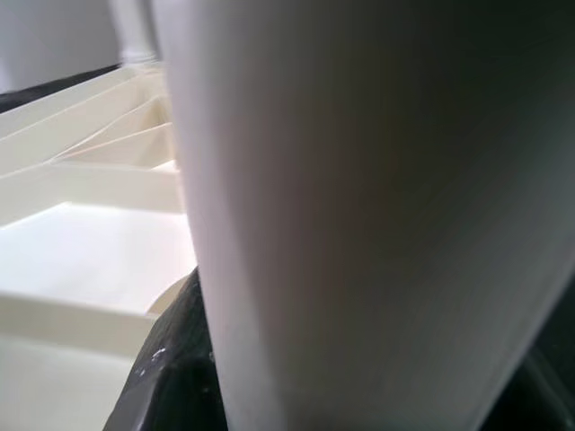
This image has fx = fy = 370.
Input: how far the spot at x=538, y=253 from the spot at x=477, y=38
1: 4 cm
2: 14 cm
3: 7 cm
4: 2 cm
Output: 1
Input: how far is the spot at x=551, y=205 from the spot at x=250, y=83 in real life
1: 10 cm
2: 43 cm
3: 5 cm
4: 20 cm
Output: 3
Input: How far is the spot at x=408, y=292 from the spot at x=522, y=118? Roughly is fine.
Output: 3 cm
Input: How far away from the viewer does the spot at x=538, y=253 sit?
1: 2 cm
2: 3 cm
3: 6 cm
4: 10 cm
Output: 3
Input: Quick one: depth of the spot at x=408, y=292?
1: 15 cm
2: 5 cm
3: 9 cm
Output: 2
